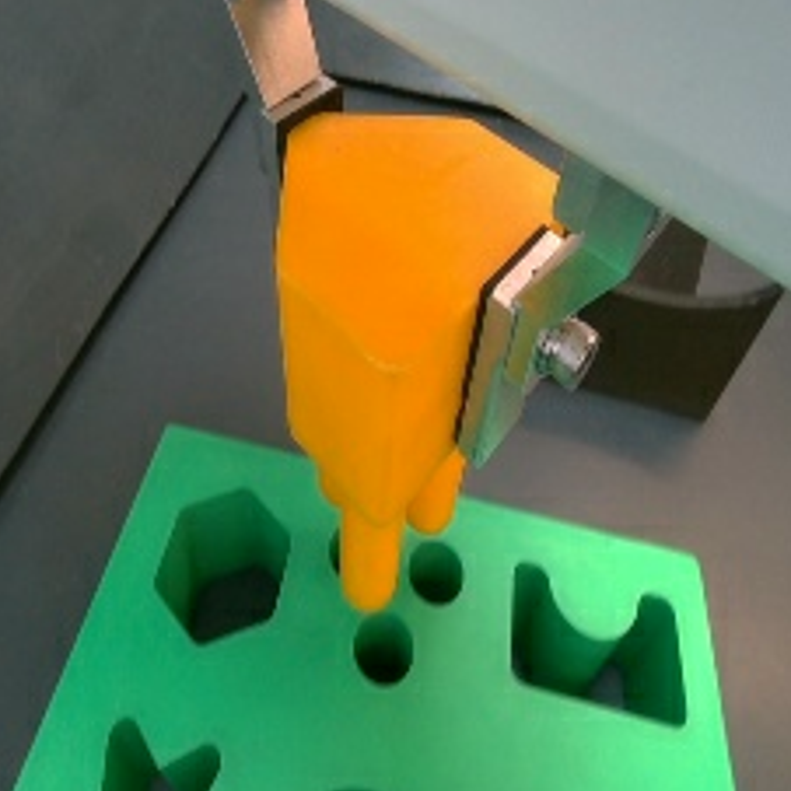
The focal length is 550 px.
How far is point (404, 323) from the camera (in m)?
0.108
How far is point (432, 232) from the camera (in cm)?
12.0
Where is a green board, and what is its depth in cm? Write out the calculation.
Pixel: (537, 705)
Opposite edges: (71, 658), (712, 658)
Apparent span = 712 - 71 = 641 px
Physical span ≈ 23.2 cm
Depth = focal length * physical span / apparent span = 550 * 23.2 / 641 = 19.9 cm
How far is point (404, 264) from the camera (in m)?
0.115
